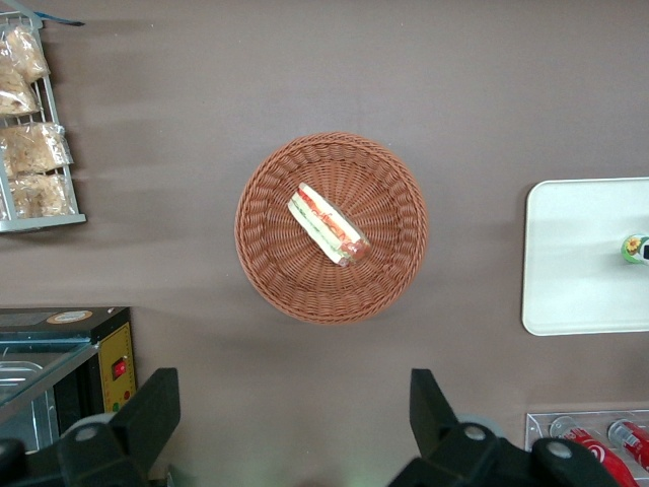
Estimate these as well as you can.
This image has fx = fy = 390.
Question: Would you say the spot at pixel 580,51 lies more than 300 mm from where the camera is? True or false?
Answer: true

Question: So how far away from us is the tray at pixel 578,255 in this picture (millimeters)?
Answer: about 633 mm

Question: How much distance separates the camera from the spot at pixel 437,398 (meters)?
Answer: about 0.121 m

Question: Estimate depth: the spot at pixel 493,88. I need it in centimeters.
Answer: about 59.3 cm

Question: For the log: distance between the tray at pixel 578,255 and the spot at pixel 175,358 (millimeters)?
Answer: about 687 mm

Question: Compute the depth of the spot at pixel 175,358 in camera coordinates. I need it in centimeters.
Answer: about 66.4 cm

